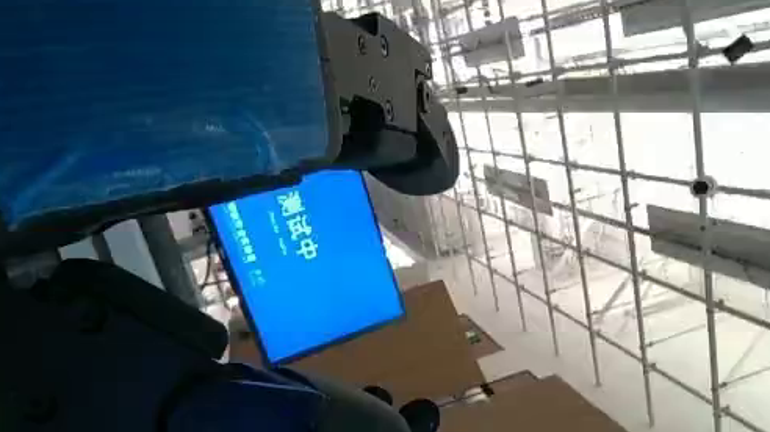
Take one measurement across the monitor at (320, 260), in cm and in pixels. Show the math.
Actual size ≈ 36.0 cm
Opposite edges: (236, 287), (381, 241)
Apparent size = sqrt((381 - 236)^2 + (287 - 241)^2) = 152 px
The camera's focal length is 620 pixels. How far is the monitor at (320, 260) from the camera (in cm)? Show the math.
Depth = focal length * actual size / apparent size = 620 * 36.0 / 152 = 146.8 cm
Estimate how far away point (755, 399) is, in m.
3.20
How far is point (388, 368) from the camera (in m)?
3.83
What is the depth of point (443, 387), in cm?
385.4
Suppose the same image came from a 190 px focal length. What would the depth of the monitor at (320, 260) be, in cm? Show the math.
Depth = focal length * actual size / apparent size = 190 * 36.0 / 152 = 45.0 cm
